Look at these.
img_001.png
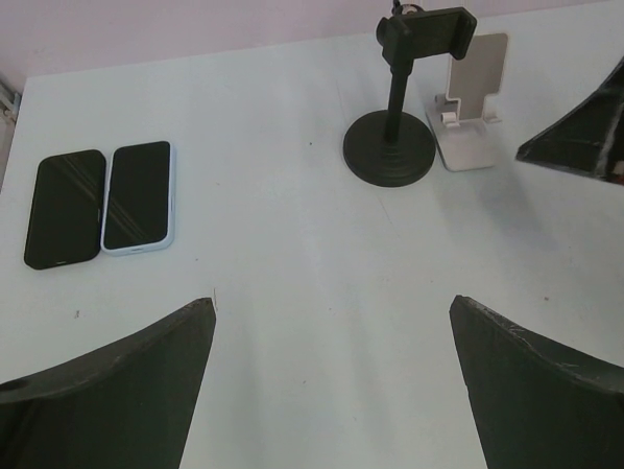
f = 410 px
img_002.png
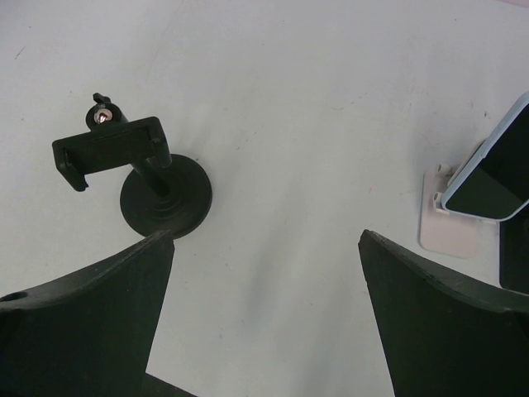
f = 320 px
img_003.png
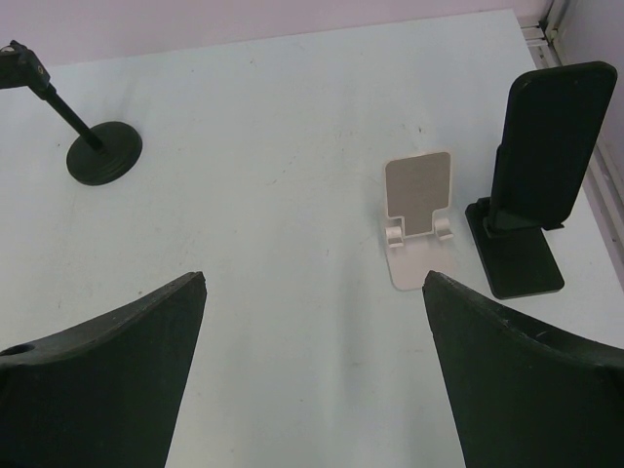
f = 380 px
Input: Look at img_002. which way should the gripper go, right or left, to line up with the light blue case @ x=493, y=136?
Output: Right.
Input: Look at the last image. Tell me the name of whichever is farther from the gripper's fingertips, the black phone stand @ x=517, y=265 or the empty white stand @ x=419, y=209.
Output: The black phone stand.
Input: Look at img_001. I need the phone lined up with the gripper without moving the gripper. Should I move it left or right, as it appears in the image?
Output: Right.
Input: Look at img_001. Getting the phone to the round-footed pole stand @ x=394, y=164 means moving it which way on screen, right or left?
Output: Right.
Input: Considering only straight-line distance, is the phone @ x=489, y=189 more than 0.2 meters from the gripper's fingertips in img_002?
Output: Yes.
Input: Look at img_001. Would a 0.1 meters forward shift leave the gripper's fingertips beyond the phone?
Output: No.
